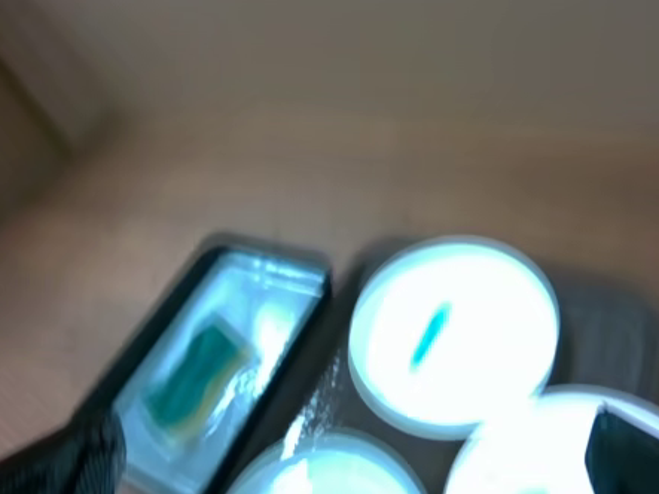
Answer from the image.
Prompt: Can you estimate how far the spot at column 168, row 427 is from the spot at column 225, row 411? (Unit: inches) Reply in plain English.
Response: The Euclidean distance from the spot at column 225, row 411 to the spot at column 168, row 427 measures 2.4 inches.

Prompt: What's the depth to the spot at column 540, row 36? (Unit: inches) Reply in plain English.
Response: The spot at column 540, row 36 has a depth from the camera of 20.1 inches.

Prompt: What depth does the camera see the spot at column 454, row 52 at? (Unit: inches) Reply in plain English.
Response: Seen from the camera, the spot at column 454, row 52 lies at a depth of 22.6 inches.

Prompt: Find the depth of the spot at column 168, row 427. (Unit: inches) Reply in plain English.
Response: Looking through the camera, the spot at column 168, row 427 is about 18.8 inches away.

